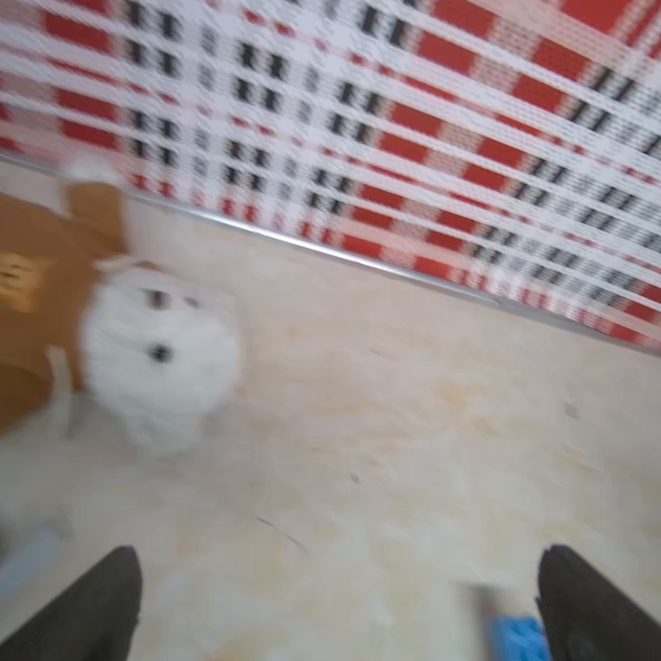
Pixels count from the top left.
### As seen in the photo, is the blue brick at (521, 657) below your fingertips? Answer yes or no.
Yes.

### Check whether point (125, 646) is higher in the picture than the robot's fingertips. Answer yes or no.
No.

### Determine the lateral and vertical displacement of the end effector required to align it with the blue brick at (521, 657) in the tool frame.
Right: 12.5 cm / down: 21.5 cm.

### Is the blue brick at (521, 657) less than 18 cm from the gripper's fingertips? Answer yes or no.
No.

